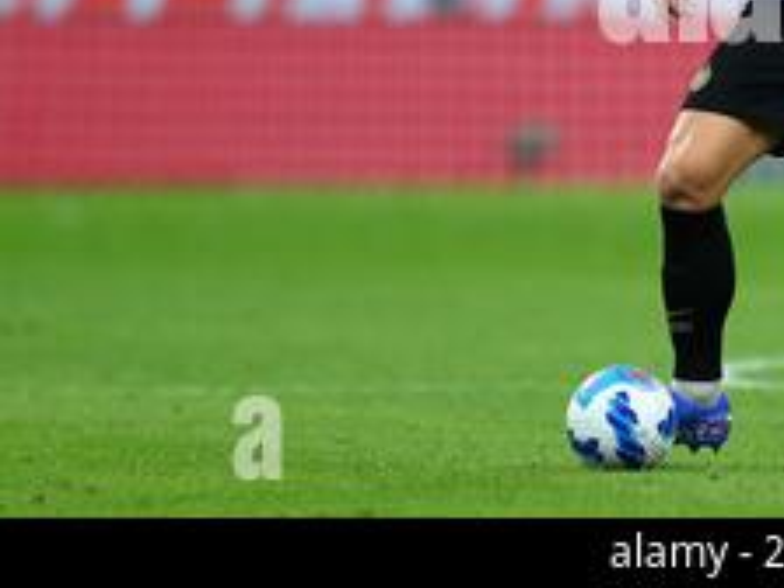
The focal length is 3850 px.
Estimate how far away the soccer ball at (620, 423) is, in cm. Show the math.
Edge pixels: (564, 417), (676, 417)
True size ≈ 29.4 cm
Size in the image = 676 − 564 = 112 px
Depth = focal length × true size / size in the image = 3850 × 29.4 / 112 = 1010.6 cm
